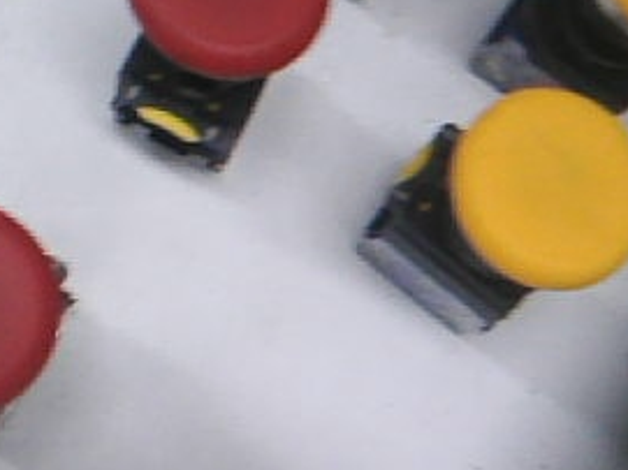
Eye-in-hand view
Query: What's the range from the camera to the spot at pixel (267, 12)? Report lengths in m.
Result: 0.208 meters
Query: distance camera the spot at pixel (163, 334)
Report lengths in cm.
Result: 26.7 centimeters
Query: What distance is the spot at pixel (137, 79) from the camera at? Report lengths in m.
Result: 0.238 meters
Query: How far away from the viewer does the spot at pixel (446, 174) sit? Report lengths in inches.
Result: 9.7 inches
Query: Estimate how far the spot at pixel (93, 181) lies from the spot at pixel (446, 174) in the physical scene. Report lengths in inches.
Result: 3.3 inches
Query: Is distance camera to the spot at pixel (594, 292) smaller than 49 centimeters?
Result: yes
